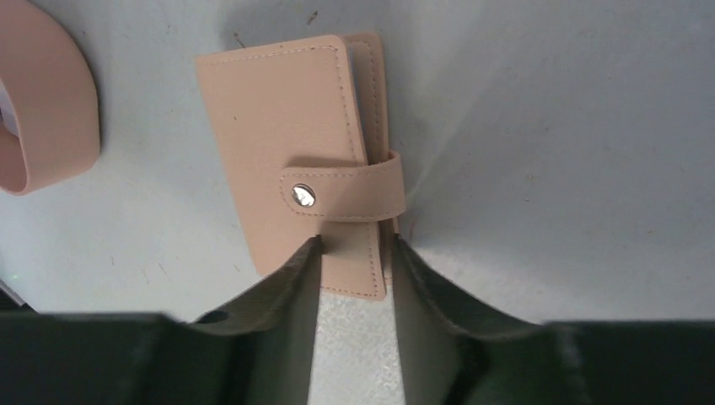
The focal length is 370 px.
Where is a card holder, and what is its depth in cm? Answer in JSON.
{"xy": [287, 135], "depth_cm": 13.0}
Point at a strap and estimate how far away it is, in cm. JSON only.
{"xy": [354, 191], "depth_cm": 12.6}
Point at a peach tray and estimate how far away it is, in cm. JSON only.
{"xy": [51, 110], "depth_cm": 18.2}
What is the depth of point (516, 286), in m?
0.14
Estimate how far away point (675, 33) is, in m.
0.09
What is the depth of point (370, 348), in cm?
19.0
